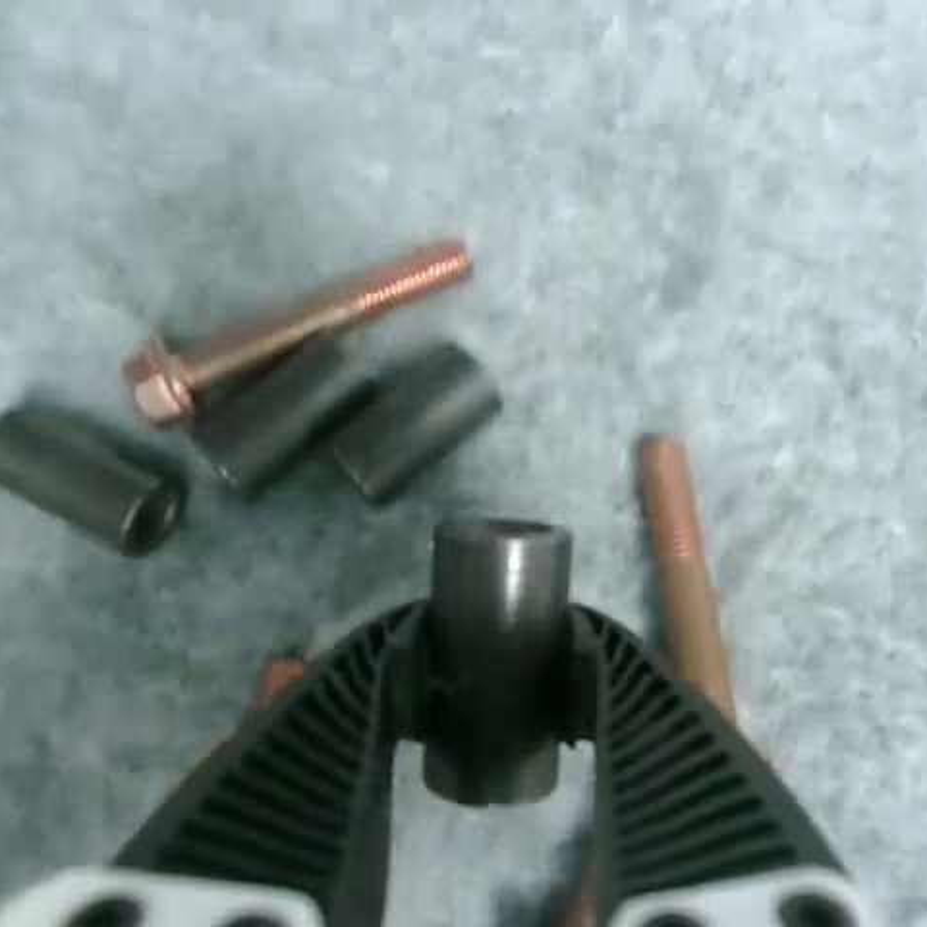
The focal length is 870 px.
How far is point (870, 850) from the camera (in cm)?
16.2
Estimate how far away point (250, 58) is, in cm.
20.8
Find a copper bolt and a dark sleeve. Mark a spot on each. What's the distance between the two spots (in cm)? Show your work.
Copper bolt: pixel (296, 329), depth ≈ 17.8 cm
Dark sleeve: pixel (501, 582), depth ≈ 11.6 cm
Difference across the image ≈ 6.2 cm
Depth difference = 17.8 - 11.6 = 6.2 cm
Straight-line distance = √(difference across the image² + depth difference²) = √(6.2² + 6.2²) = 8.8 cm
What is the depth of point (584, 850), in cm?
15.9
